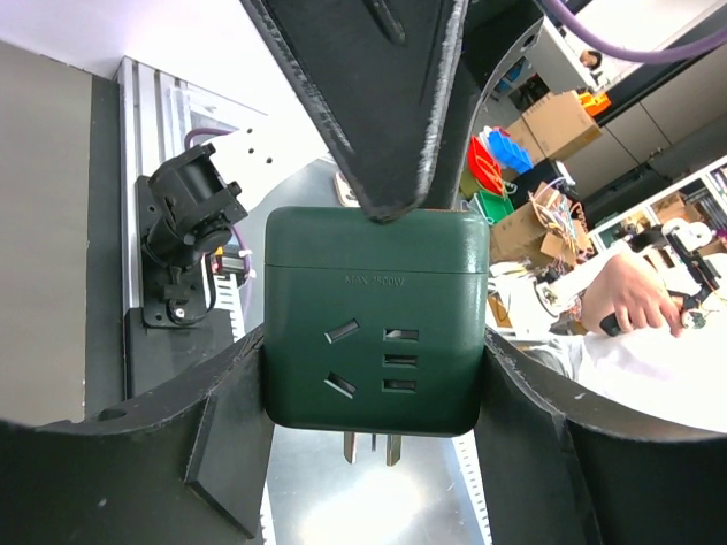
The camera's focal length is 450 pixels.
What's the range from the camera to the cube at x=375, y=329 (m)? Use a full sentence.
The camera's distance to the cube at x=375, y=329 comes out to 0.108 m.
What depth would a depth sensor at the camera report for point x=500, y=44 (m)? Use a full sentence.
The estimated depth of point x=500, y=44 from the camera is 0.184 m.
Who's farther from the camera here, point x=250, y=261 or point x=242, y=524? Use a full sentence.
Given point x=250, y=261 and point x=242, y=524, the farther one from the lens is point x=250, y=261.
